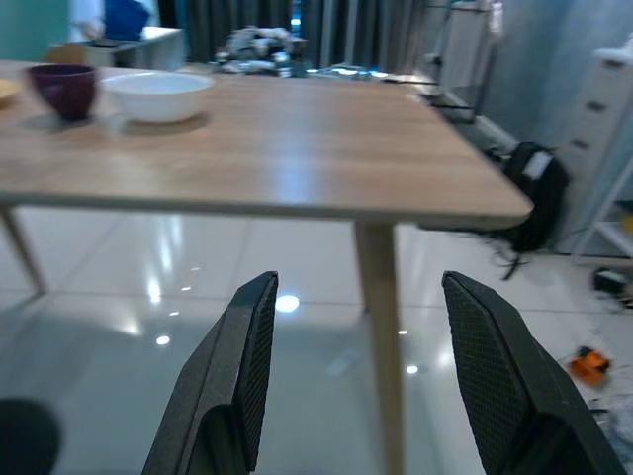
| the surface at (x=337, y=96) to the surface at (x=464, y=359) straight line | 0.758 m |
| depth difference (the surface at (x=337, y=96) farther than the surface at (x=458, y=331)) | 0.693 m |
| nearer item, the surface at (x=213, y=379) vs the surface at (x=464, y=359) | the surface at (x=213, y=379) |
